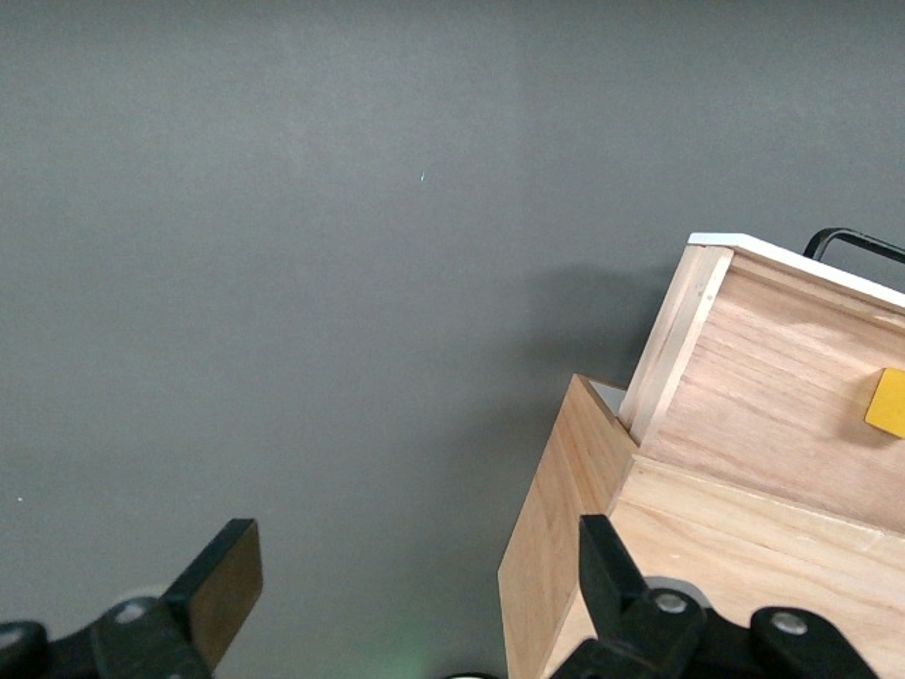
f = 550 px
**wrist cam says up or down from the gripper axis for the handle located at <822, 239>?**
up

**If you want to line up with the handle located at <822, 239>, is it a left or a right move?**
right

**how much further forward from fingertips to the handle located at <822, 239>
Give it in centimeters.**
25.0

